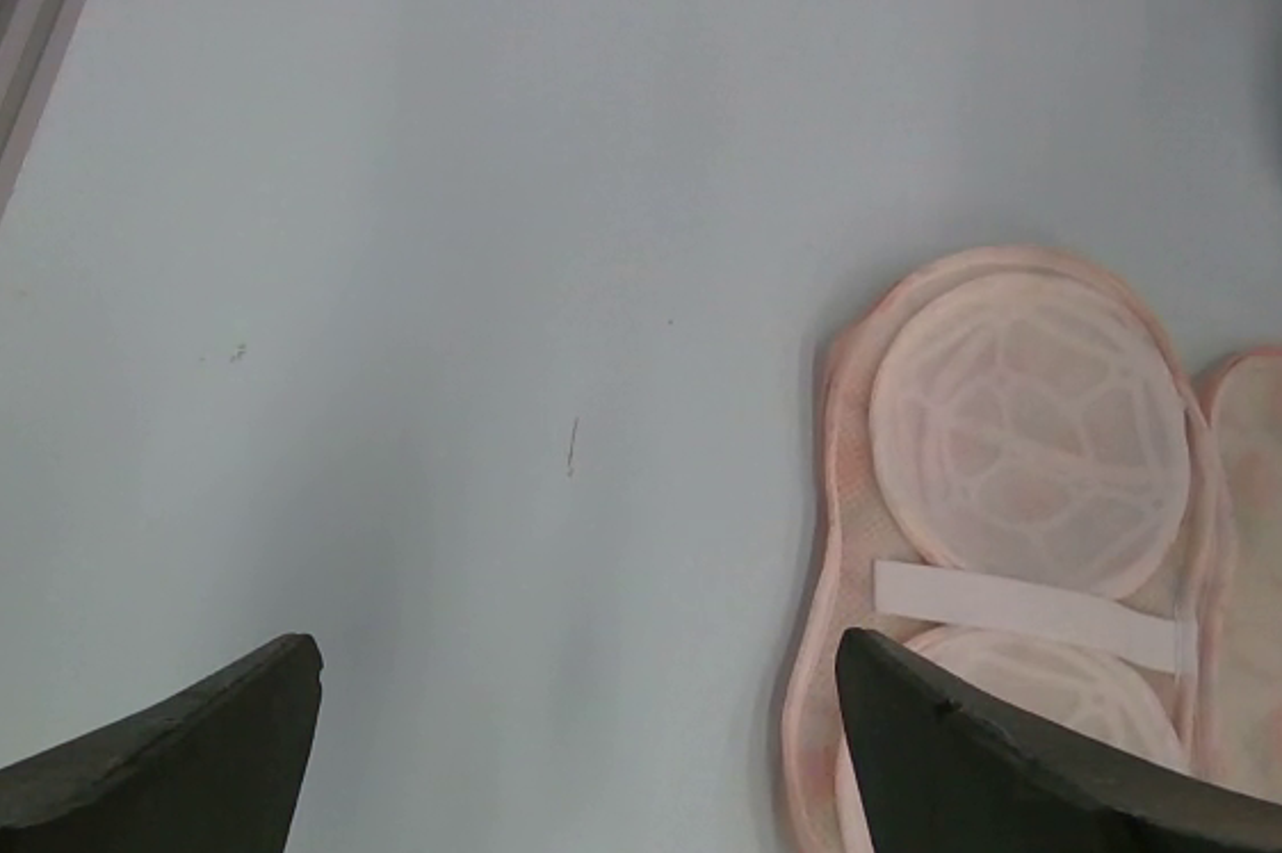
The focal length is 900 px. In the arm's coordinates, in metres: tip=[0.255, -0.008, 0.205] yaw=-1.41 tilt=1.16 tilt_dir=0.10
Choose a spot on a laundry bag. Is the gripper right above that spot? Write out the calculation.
Laundry bag: pixel (1025, 562)
Going straight down, the gripper lands at: (505, 724)
Gap right in the picture ≈ 0.213 m
Gap up in the picture ≈ 0.066 m
Picture right, in the arm's axes = (cos(yaw), sin(yaw)) = (cos(-1.41), sin(-1.41)) = (0.160, -0.987)
Picture up, in the arm's axes = (-sin(yaw), cos(yaw)) = (0.987, 0.160)
Move = gap right * picture right + gap up * picture up = 0.213 * (0.160, -0.987) + 0.066 * (0.987, 0.160) = (0.099, -0.200) m
New position = tip + move = (0.255, -0.008) + (0.099, -0.200) = (0.354, -0.208) m
Length of the move = sqrt(0.099^2 + (-0.200)^2) = 0.223 m
Lined up (within 0.02 m)? 0.223 >= 0.02, so no
